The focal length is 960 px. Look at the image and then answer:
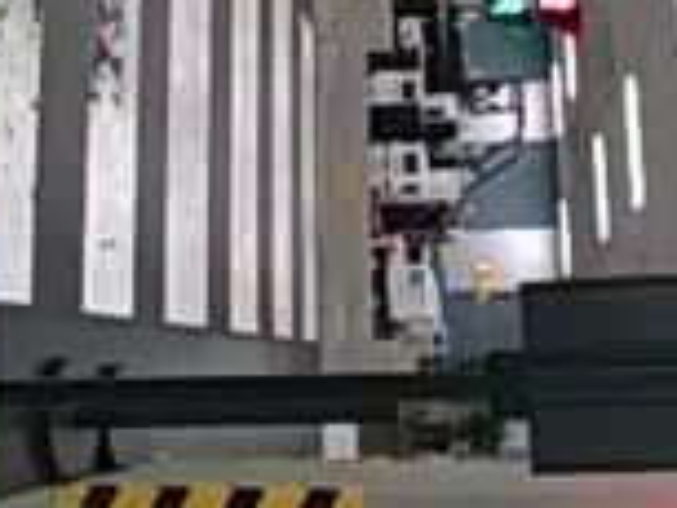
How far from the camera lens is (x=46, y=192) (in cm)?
248.3

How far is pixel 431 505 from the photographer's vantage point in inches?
93.30

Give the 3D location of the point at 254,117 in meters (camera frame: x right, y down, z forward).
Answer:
(-0.436, -0.707, 4.893)

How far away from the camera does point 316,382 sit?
1689 millimetres

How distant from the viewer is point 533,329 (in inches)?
67.47

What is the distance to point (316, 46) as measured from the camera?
696.2 centimetres

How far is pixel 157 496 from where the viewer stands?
248.1 centimetres

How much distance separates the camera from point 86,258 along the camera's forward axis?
2.75 m

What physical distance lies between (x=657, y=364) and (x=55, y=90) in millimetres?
1710

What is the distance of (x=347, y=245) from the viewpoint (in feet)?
24.43

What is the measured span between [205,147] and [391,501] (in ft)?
6.71

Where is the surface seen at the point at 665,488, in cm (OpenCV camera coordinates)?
(79.0, 56.5, 237.2)

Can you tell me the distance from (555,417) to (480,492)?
77.2cm

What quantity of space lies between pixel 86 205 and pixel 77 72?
1.245 feet

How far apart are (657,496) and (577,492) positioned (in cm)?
18.3

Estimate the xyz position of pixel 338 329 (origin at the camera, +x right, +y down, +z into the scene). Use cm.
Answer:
(-0.9, 54.9, 719.0)

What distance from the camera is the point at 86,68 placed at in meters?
2.75
